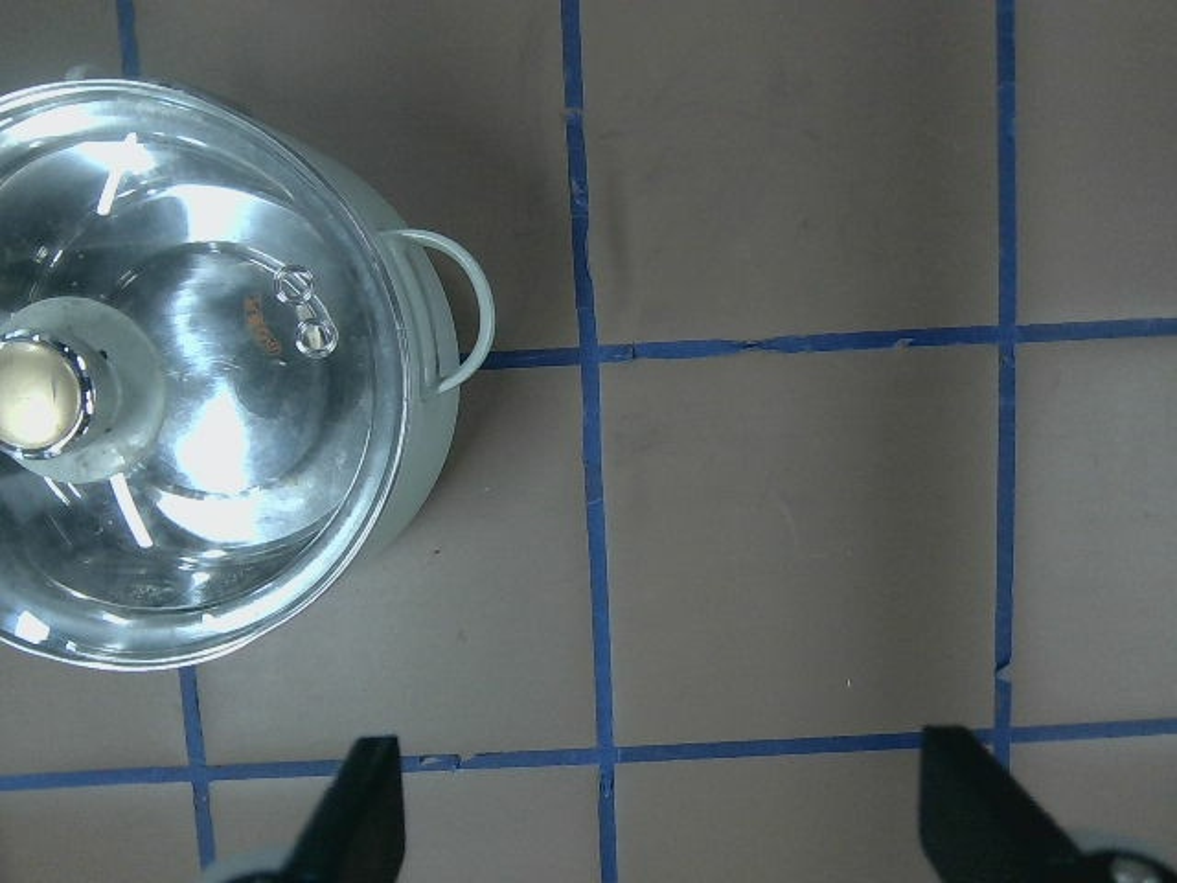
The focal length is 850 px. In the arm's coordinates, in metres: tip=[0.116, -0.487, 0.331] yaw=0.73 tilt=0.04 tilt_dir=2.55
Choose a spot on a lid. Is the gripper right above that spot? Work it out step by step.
Lid: pixel (206, 378)
Where the gripper would land: (621, 510)
Error right in the picture ≈ -0.209 m
Error up in the picture ≈ 0.078 m
Picture right, in the arm's axes = (cos(yaw), sin(yaw)) = (cos(0.73), sin(0.73)) = (0.745, 0.667)
Picture up, in the arm's axes = (-sin(yaw), cos(yaw)) = (-0.667, 0.745)
Move = error right × picture right + error up × picture up = -0.209 × (0.745, 0.667) + 0.078 × (-0.667, 0.745) = (-0.208, -0.081) m
New position = tip + move = (0.116, -0.487) + (-0.208, -0.081) = (-0.092, -0.568) m
Distance to move = √((-0.208)² + (-0.081)²) = 0.223 m
Lined up (within 0.02 m)? 0.223 ≥ 0.02, so no
